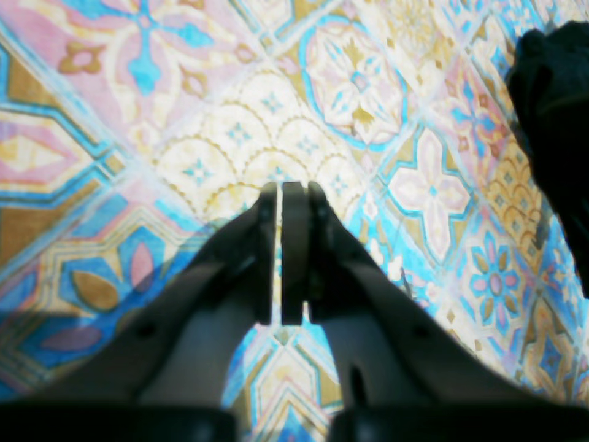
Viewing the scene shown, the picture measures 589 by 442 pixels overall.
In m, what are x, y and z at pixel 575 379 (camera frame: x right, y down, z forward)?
(0.247, 0.139, 0.290)

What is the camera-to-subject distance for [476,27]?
30.1 cm

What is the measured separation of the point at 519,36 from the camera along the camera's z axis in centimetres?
34.6

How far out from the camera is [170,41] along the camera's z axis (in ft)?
0.495

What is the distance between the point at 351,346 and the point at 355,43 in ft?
0.652

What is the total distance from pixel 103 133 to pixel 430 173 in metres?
0.196

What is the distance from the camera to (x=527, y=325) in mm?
264

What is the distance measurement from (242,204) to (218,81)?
0.061m

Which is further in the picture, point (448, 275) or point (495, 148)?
point (495, 148)

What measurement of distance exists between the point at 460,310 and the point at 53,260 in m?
0.229

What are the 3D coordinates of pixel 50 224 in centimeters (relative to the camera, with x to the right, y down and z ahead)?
(-8.6, 0.1, 11.6)

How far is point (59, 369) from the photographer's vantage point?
110mm

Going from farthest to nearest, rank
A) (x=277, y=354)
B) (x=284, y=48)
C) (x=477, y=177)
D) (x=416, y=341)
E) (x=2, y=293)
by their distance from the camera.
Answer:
(x=477, y=177), (x=284, y=48), (x=277, y=354), (x=2, y=293), (x=416, y=341)

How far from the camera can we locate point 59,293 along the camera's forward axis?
11.4 centimetres

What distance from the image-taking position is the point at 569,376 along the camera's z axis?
0.286 metres

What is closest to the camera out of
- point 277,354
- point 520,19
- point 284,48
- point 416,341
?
point 416,341

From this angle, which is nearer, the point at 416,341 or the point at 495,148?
the point at 416,341

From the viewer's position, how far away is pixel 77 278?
11.8cm

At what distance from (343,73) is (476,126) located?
5.38 inches

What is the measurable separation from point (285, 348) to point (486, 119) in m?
0.256

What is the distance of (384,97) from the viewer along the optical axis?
0.721ft

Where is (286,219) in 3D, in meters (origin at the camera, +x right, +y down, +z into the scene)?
(-0.002, 0.000, 0.099)

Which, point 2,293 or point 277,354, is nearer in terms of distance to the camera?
point 2,293
